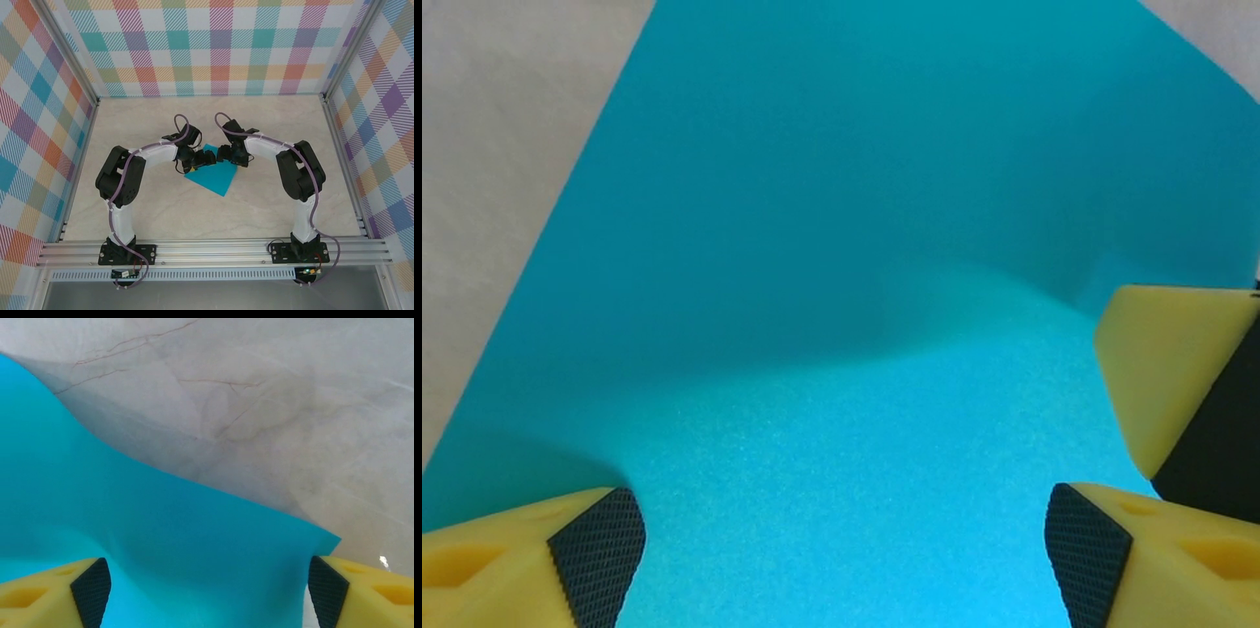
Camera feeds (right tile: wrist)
<question>Under 0.03 metres from my fingertips to the paper at 841,262? Write 1 for yes and 0 for no.</question>
<answer>0</answer>
